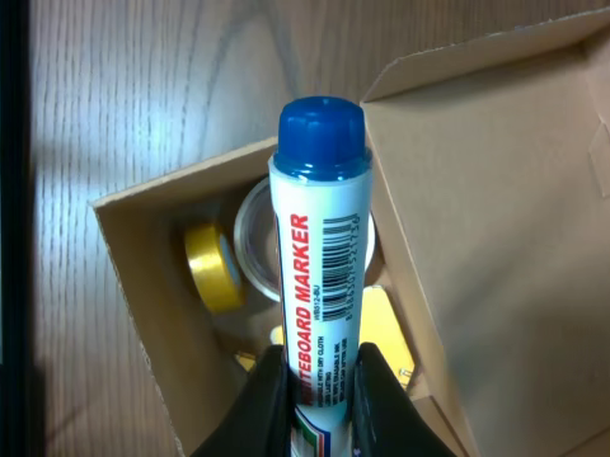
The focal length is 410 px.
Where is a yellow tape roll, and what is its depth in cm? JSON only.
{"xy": [215, 273], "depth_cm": 24.4}
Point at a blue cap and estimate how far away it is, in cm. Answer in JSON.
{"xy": [323, 154], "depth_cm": 5.6}
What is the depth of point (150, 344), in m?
0.201
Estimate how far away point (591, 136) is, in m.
0.215
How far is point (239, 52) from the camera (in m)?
0.287
